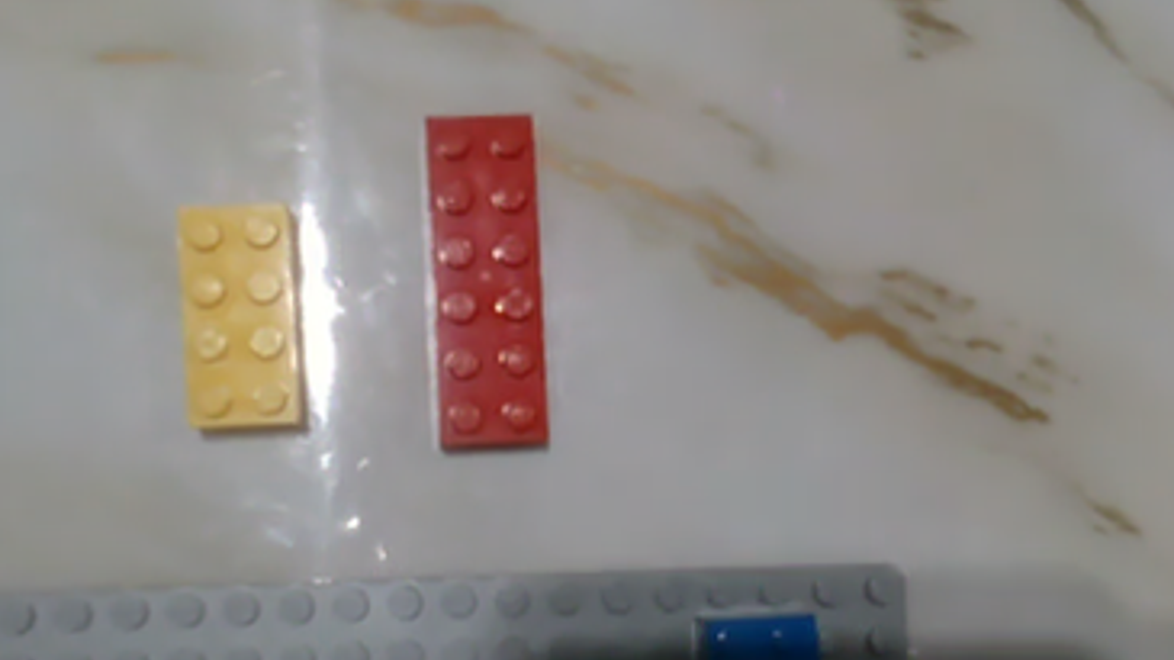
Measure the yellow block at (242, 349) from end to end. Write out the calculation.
True span: about 3.2 cm
Edges: (234, 207), (247, 426)
Apparent span = sqrt((247 - 234)^2 + (426 - 207)^2) = 219 px
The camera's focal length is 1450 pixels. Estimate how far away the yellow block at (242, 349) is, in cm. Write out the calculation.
Depth = focal length * true span / apparent span = 1450 * 3.2 / 219 = 21.2 cm
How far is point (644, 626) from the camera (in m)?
0.216
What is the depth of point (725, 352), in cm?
22.0
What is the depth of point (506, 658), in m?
0.215
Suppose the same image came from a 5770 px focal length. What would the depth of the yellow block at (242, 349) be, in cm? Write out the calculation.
Depth = focal length * true span / apparent span = 5770 * 3.2 / 219 = 84.3 cm
